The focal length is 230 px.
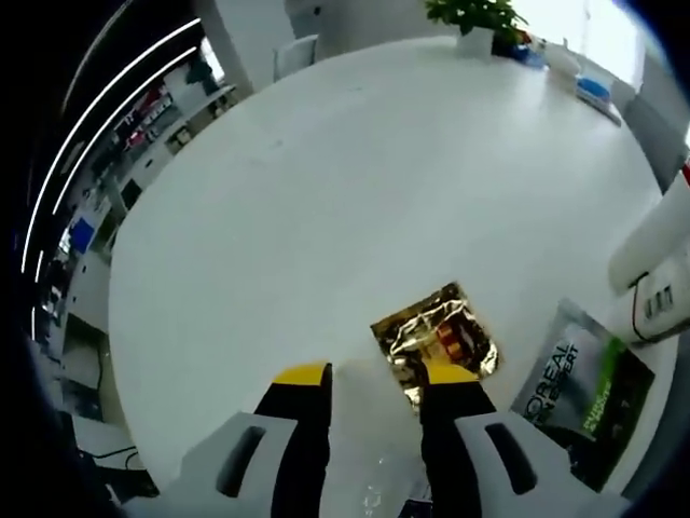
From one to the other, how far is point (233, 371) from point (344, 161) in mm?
226

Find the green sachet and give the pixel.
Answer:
[588, 383]

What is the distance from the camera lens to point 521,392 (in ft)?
0.328

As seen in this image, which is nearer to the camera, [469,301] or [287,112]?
[469,301]

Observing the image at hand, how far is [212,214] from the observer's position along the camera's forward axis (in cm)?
23.9

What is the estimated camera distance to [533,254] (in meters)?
0.140

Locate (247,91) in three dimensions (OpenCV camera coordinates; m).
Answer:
(-1.201, -1.749, 1.553)

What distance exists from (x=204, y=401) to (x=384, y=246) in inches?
7.95

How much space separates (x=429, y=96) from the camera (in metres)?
0.286

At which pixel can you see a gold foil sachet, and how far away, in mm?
(437, 337), 126 mm

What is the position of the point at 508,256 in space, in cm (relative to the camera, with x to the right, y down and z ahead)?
(10.3, -0.7, 14.3)

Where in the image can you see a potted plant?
(474,16)

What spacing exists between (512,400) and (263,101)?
0.744 metres

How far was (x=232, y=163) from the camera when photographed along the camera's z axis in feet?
0.970

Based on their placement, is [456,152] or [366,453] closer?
[366,453]

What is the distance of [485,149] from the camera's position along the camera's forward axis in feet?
0.661

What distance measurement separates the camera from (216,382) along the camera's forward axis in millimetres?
138

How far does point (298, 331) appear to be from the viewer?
14.8 cm

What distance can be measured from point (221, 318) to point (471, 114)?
0.380 metres

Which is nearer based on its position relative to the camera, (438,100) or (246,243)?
(246,243)
